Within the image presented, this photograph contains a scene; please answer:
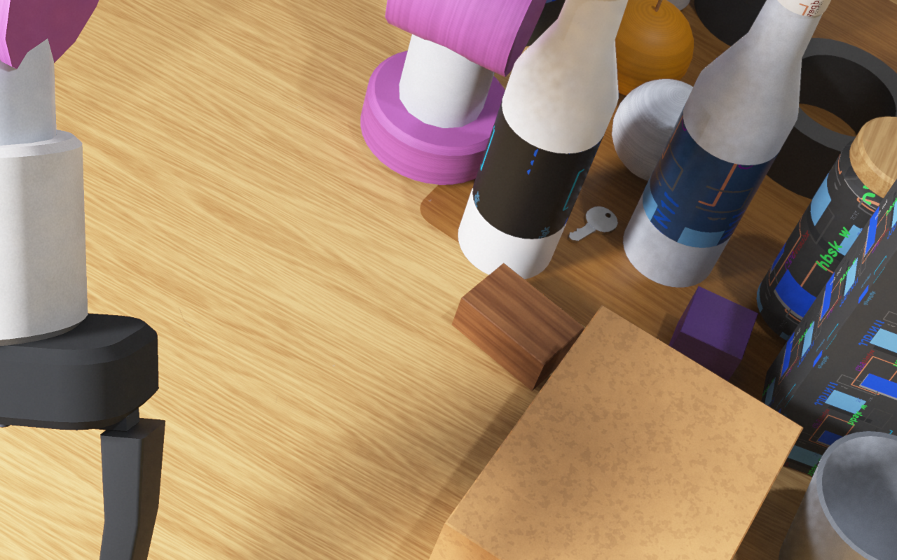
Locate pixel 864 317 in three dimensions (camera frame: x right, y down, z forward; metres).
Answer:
(0.209, 0.019, 0.743)

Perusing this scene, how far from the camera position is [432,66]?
87.6 centimetres

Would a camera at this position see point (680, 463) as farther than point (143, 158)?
No

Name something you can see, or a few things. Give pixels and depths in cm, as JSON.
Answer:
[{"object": "key", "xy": [595, 224], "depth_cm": 93.1}]

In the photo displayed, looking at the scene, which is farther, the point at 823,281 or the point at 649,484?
the point at 823,281

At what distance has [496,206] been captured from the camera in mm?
850

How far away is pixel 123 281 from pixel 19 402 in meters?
0.323

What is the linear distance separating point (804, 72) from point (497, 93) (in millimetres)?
230

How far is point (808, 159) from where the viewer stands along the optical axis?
3.172 feet

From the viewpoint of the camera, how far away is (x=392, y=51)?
0.993 metres

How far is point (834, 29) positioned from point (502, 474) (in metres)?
0.552

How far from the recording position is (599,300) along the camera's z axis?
0.898 m

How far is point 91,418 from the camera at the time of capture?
0.514 meters

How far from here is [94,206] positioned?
2.827 feet

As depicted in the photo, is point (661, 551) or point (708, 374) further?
point (708, 374)

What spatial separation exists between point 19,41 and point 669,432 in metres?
0.392

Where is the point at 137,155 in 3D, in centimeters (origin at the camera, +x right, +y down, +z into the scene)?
(-18.8, -7.5, 89.2)

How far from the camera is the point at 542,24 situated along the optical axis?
1.012 metres
